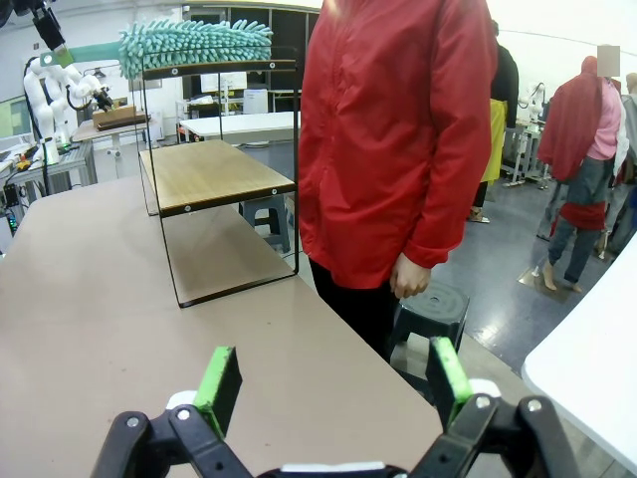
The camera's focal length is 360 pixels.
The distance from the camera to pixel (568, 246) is 254 cm.
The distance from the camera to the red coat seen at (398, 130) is 57 cm.
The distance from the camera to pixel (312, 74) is 71 cm.
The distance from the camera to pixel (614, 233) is 233 cm.
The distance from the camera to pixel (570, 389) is 37 cm.
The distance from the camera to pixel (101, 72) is 459 cm.
